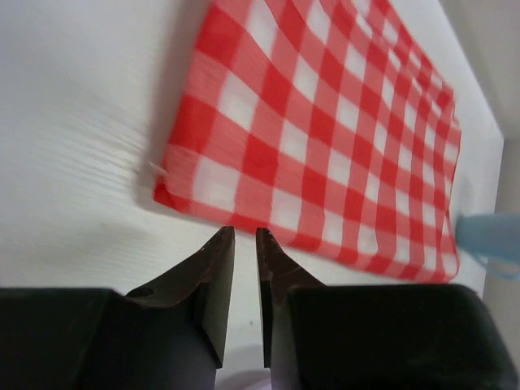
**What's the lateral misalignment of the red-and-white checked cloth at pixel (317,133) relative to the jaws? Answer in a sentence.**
To line the gripper up with the red-and-white checked cloth at pixel (317,133), it needs to move 5.3 centimeters right.

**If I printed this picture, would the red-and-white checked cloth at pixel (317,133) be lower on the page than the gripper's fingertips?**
No.

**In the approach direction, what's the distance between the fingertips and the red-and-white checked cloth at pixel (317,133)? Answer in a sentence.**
The forward offset of the red-and-white checked cloth at pixel (317,133) from the gripper's fingertips along the gripper's axis is 13.2 centimeters.

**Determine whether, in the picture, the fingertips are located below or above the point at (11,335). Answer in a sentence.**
In the picture, the fingertips are above the point at (11,335).

